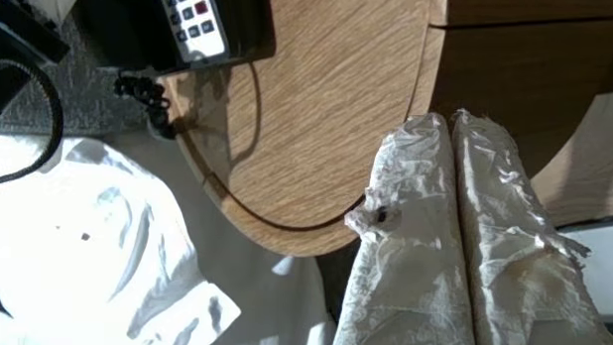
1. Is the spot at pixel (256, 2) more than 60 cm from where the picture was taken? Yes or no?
no
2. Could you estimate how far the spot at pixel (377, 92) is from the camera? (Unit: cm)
34.3 cm
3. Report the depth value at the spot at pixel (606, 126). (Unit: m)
0.980 m
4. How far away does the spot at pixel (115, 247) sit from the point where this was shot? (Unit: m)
0.835 m
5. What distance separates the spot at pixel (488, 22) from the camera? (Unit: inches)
12.1 in
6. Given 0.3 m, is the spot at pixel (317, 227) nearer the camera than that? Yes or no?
no
